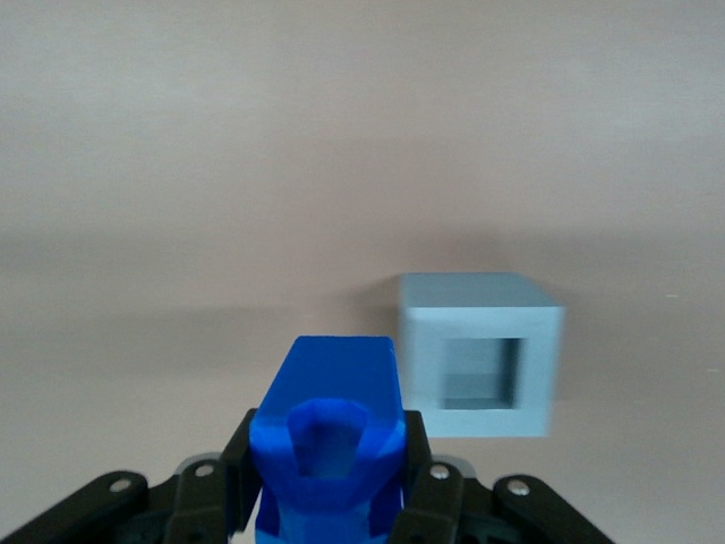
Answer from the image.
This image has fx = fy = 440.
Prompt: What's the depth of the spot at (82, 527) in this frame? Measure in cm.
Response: 8.8

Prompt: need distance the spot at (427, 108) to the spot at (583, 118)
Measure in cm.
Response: 11.2

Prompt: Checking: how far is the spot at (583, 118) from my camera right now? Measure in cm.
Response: 30.7

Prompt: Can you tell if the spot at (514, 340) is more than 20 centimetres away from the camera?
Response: Yep

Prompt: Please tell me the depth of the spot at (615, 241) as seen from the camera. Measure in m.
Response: 0.330

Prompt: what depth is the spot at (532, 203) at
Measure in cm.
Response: 32.2

